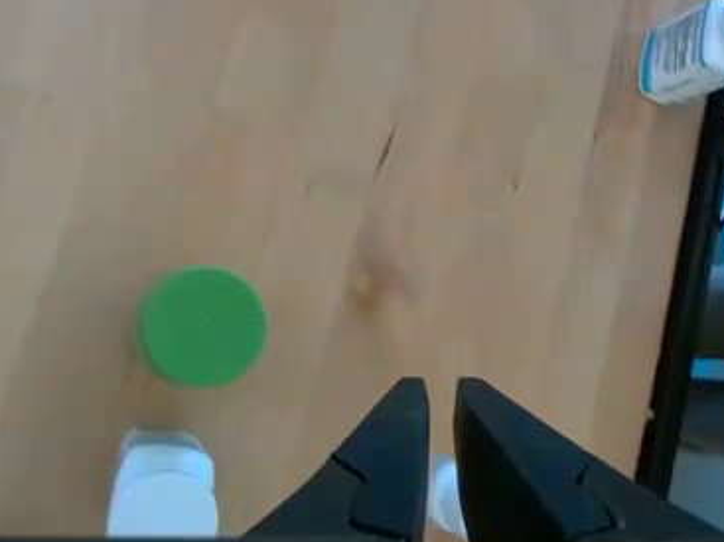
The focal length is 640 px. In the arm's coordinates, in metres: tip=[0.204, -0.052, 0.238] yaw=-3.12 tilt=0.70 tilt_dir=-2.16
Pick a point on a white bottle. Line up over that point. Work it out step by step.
White bottle: pixel (162, 485)
Going straight down, the gripper lands at: (194, 422)
Error right in the picture ≈ -0.023 m
Error up in the picture ≈ -0.024 m
Picture right, in the arm's axes = (cos(yaw), sin(yaw)) = (cos(-3.12), sin(-3.12)) = (-1.000, -0.022)
Picture up, in the arm's axes = (-sin(yaw), cos(yaw)) = (0.022, -1.000)
Move = error right × picture right + error up × picture up = -0.023 × (-1.000, -0.022) + (-0.024) × (0.022, -1.000) = (0.022, 0.025) m
Target = tip + move = (0.204, -0.052) + (0.022, 0.025) = (0.226, -0.027) m
Length of the move = √(0.022² + 0.025²) = 0.033 m
Lined up to begin with (within 0.02 m)? 0.033 ≥ 0.02, so no
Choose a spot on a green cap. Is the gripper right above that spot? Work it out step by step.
Green cap: pixel (204, 322)
Going straight down, the gripper lands at: (194, 422)
Error right in the picture ≈ -0.014 m
Error up in the picture ≈ 0.035 m
Picture right, in the arm's axes = (cos(yaw), sin(yaw)) = (cos(-3.12), sin(-3.12)) = (-1.000, -0.022)
Picture up, in the arm's axes = (-sin(yaw), cos(yaw)) = (0.022, -1.000)
Move = error right × picture right + error up × picture up = -0.014 × (-1.000, -0.022) + 0.035 × (0.022, -1.000) = (0.015, -0.035) m
Target = tip + move = (0.204, -0.052) + (0.015, -0.035) = (0.219, -0.087) m
Length of the move = √(0.015² + (-0.035)²) = 0.038 m
Lined up (within 0.02 m)? 0.038 ≥ 0.02, so no
